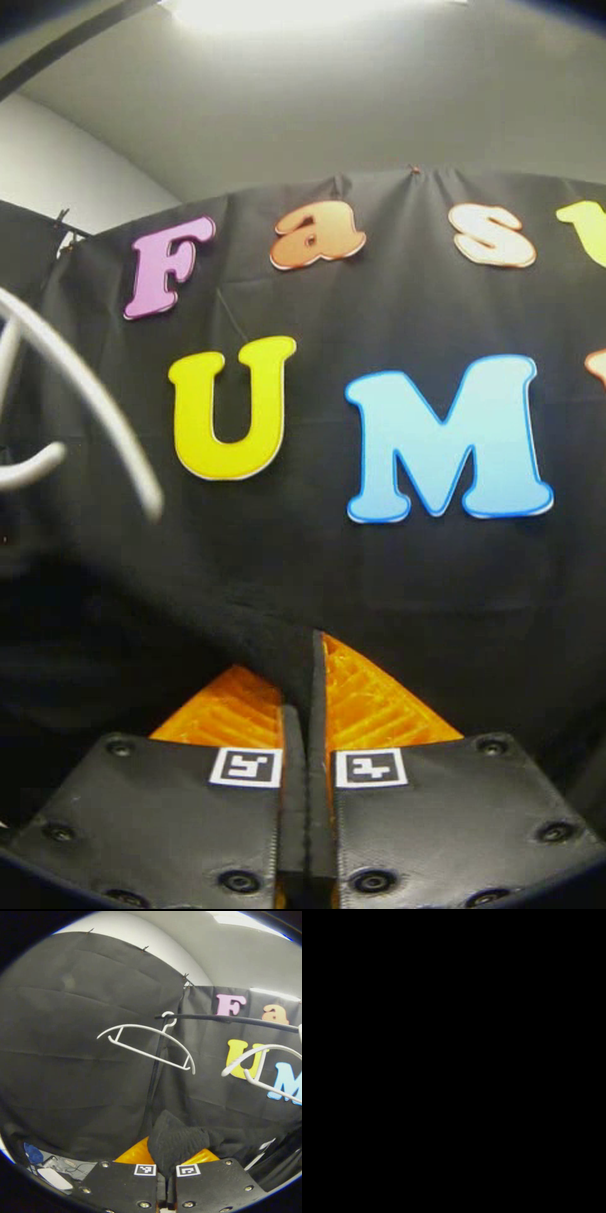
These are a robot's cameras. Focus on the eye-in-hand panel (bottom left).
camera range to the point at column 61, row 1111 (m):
0.639
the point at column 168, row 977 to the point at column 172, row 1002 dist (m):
0.325
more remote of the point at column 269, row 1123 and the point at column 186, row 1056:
point at column 186, row 1056
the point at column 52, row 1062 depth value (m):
0.596
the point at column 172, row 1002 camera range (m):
1.160
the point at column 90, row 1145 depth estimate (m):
0.768
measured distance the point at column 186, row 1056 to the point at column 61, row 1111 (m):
1.045
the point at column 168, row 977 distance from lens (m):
1.082
